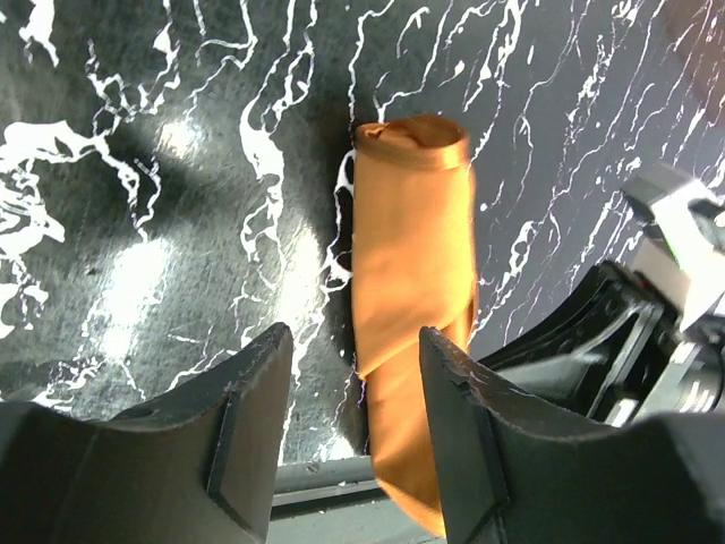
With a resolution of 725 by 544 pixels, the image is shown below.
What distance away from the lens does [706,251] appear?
20.3 centimetres

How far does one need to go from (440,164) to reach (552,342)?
0.120 meters

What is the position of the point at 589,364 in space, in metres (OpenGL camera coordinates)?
(0.120, -0.047, -0.233)

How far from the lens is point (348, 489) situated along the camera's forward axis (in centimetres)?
33.0

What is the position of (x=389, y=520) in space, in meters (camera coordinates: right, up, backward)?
(0.021, -0.205, -0.368)

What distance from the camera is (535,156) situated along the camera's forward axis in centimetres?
30.4

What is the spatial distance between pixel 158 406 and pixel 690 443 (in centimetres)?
7.6

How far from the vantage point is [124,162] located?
168mm

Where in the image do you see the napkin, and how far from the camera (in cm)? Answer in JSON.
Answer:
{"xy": [410, 249], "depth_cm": 22.0}

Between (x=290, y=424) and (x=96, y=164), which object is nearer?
(x=96, y=164)

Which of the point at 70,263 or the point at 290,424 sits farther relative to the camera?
the point at 290,424

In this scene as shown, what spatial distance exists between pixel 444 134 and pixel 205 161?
10.8 centimetres

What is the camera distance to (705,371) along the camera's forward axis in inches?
8.87

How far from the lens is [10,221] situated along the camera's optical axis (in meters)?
0.155

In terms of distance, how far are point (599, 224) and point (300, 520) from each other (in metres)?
0.342

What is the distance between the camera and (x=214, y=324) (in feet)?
0.705

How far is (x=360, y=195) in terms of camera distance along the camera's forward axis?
21.7cm

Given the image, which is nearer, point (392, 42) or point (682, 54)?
point (392, 42)
